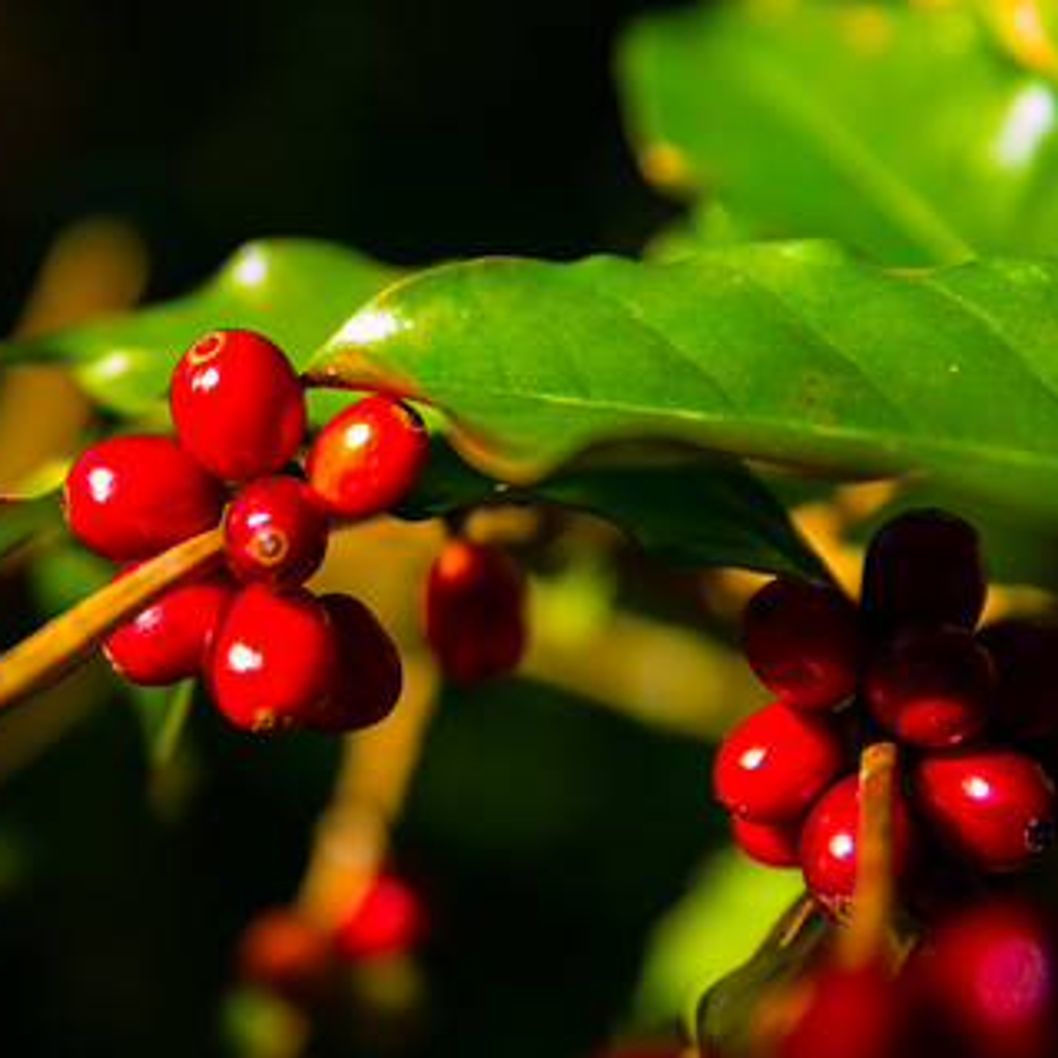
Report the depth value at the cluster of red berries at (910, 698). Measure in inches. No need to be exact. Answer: About 7 inches.
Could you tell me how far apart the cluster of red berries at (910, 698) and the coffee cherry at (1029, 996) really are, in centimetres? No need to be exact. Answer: About 4 centimetres.
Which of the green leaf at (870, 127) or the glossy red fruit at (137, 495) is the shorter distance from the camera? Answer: The glossy red fruit.
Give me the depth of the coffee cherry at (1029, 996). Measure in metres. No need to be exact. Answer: About 0.16 metres.
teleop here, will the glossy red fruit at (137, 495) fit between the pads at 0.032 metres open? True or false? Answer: True.
